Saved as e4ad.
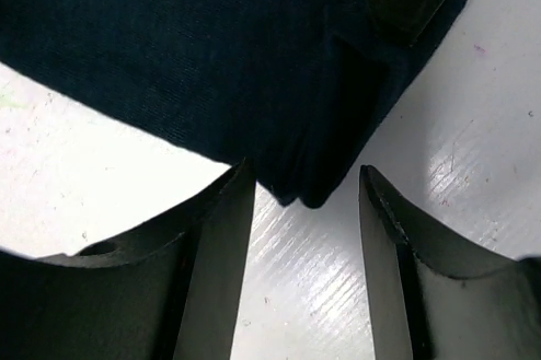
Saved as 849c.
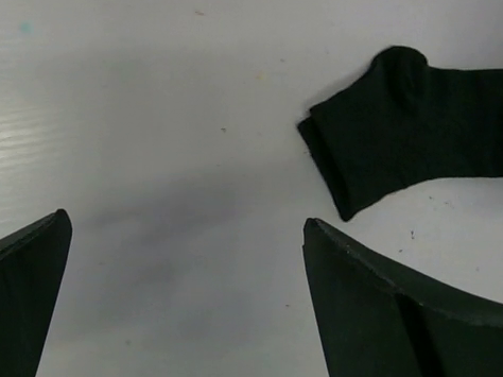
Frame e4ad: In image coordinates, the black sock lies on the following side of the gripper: left.
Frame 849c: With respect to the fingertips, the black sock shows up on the right side of the frame.
